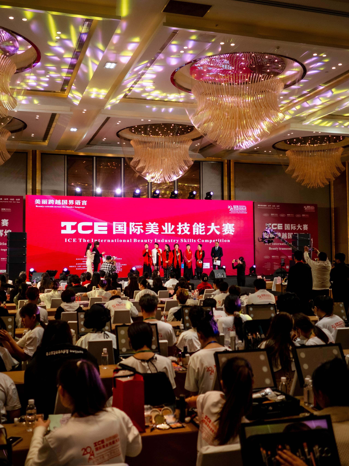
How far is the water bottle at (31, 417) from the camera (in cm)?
262.5
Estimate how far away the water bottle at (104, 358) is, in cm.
400.4
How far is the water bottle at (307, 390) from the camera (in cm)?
305.0
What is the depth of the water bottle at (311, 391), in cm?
304.5
